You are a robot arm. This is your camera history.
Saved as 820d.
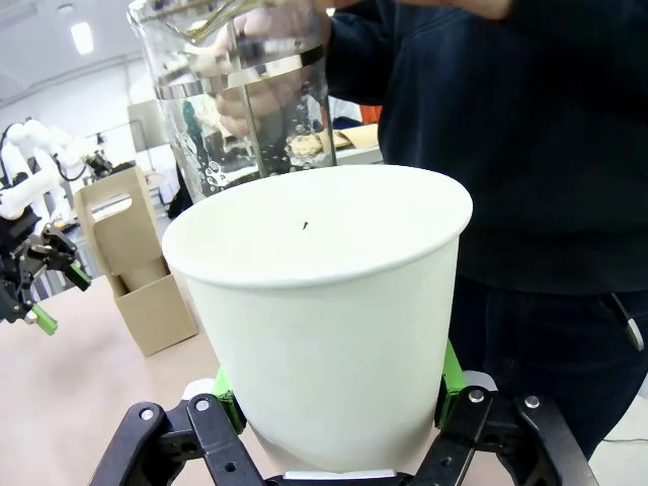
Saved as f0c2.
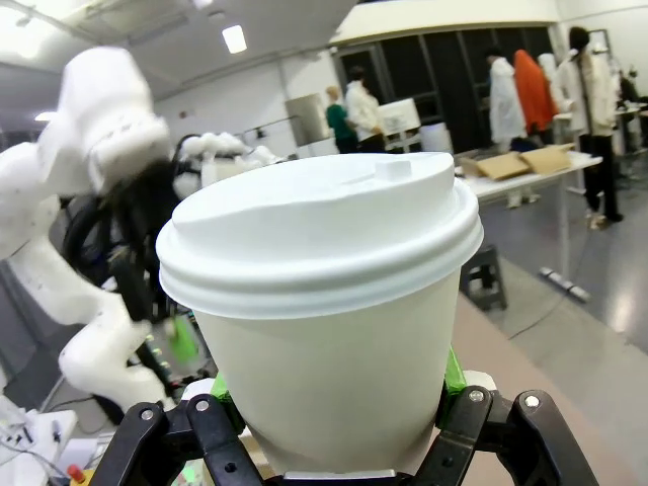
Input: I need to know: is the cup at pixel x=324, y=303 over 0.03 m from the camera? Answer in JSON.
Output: {"result": true}
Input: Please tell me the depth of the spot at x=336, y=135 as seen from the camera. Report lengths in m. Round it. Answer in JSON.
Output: {"result_m": 4.6}
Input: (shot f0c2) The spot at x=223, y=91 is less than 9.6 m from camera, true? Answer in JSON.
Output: {"result": true}
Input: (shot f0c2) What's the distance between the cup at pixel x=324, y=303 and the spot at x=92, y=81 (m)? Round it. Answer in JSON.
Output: {"result_m": 0.4}
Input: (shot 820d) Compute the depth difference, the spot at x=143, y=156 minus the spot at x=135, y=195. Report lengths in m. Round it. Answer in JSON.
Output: {"result_m": 5.0}
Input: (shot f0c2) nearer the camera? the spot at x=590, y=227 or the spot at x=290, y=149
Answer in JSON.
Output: {"result": "spot at x=590, y=227"}
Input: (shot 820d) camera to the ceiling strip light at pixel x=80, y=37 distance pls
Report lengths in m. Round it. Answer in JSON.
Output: {"result_m": 3.1}
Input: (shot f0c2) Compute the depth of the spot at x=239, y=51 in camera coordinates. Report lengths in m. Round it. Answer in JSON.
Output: {"result_m": 4.6}
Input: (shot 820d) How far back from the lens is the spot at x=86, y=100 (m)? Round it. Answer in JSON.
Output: {"result_m": 4.8}
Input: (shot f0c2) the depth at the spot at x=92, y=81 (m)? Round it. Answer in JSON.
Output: {"result_m": 0.3}
